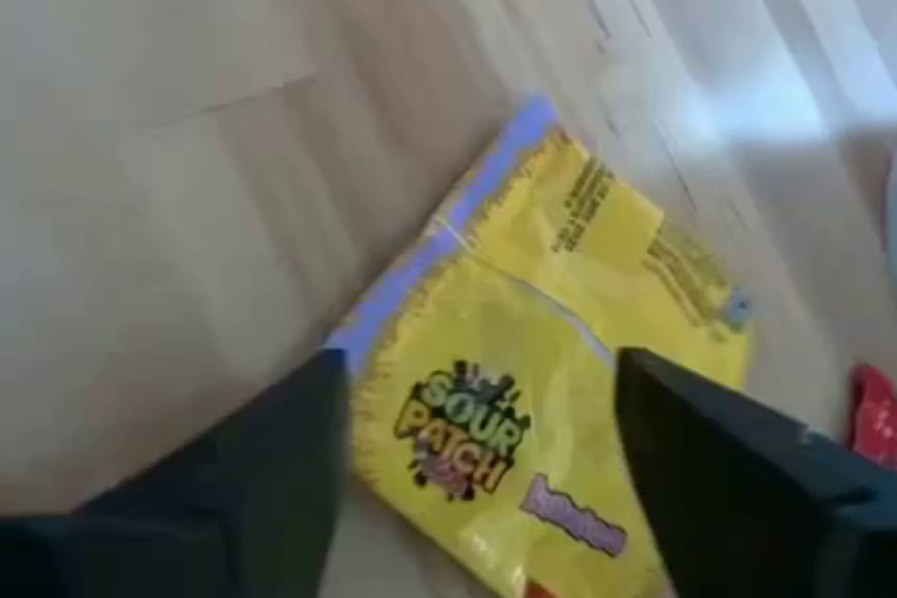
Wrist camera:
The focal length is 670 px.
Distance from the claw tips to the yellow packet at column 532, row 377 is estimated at 0.017 m.
